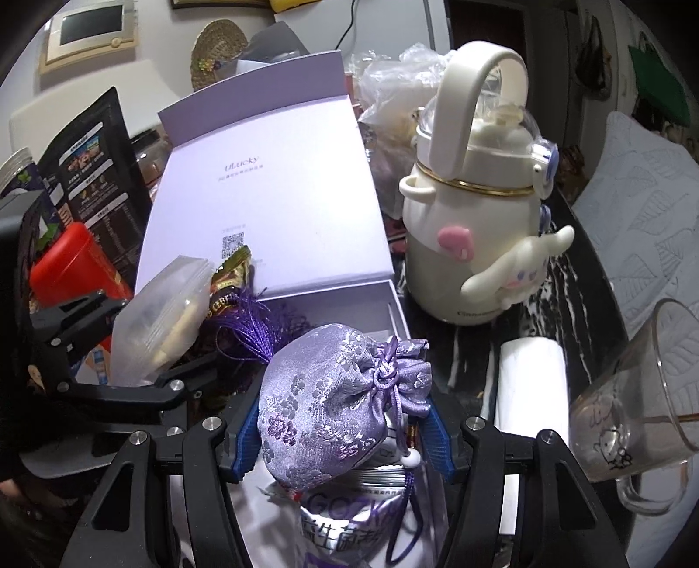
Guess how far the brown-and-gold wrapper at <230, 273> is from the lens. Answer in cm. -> Around 15.5 cm.
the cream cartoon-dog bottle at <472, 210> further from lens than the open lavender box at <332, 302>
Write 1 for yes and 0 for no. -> 0
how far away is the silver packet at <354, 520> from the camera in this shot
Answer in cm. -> It's 8.0 cm away.
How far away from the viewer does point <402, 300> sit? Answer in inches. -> The camera is 9.0 in from point <402, 300>.
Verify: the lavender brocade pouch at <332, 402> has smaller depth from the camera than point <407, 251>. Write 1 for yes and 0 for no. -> 1
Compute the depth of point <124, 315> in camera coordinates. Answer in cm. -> Its depth is about 10.9 cm.
